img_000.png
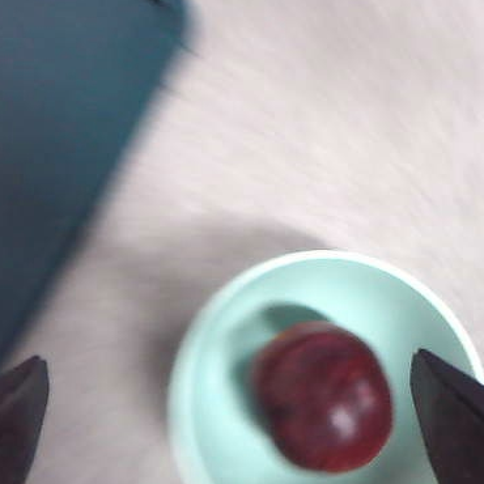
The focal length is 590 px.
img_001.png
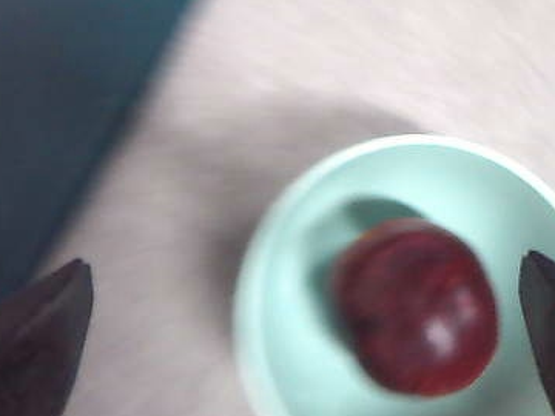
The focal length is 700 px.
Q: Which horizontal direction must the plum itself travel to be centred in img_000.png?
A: left
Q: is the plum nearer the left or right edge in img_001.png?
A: right
